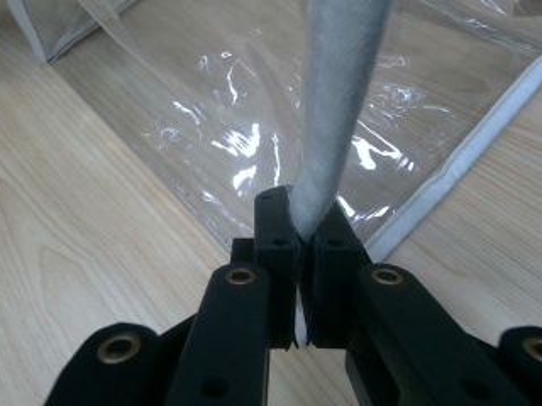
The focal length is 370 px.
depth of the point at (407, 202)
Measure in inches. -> 6.9 in
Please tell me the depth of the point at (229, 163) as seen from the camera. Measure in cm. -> 19.4 cm
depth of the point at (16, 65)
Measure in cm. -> 24.7 cm
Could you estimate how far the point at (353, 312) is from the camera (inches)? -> 3.2 in
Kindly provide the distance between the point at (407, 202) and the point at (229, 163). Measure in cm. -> 9.0 cm
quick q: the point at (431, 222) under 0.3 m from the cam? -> yes
